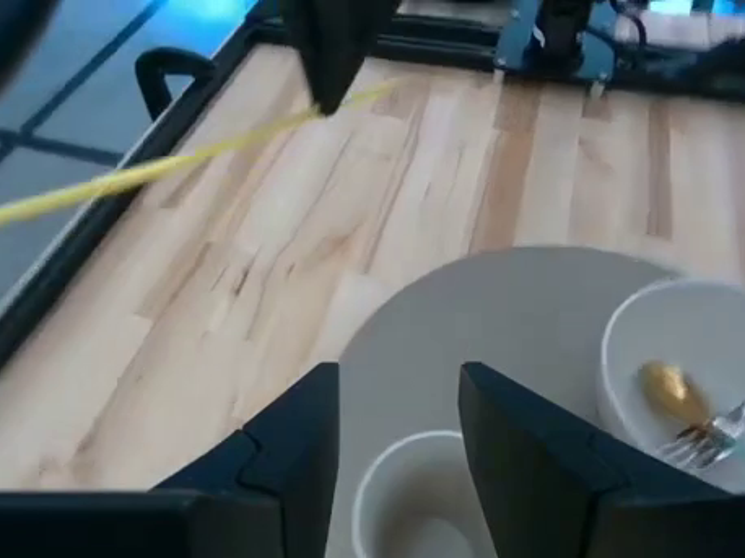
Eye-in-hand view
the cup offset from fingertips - right 1.2 in, down 7.8 in, forward 6.2 in
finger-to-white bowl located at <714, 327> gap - 12.9 in
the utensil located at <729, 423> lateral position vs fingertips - right 8.9 in
